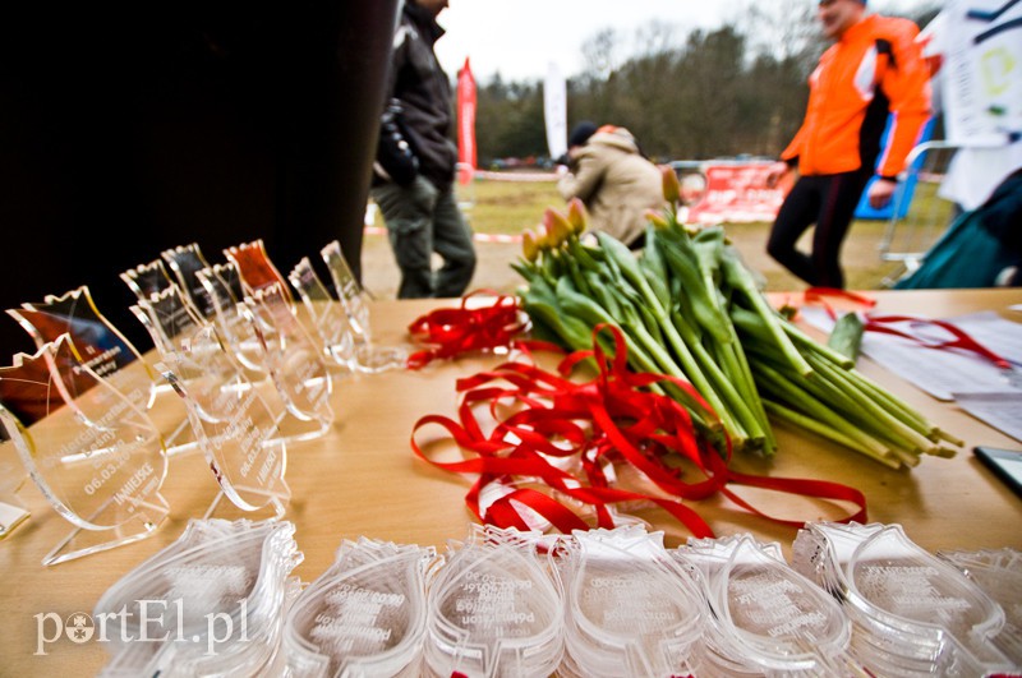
Between pixel (300, 13) and the bouquet of tulips, what's closest to the camera? Answer in JSON. -> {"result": "bouquet of tulips"}
Not the pixel distance, the real one: how far is the bouquet of tulips seen at (712, 337) from pixel (68, 141), in cm? Answer in JSON. -> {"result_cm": 61.2}
Find the distance between pixel (107, 284) and pixel (30, 268). (in cm) Answer in JSON. -> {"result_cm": 7.2}
Tell me how far into the scene pixel (107, 284) sits, measured from the camera. (in cm) Answer in JSON. -> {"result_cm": 61.7}
what is distance of pixel (30, 268) to the camera
(in cm) Answer in JSON. -> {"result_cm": 55.0}
Has pixel (68, 141) got more than 100 centimetres of space between it and the camera? Answer in JSON. -> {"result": false}
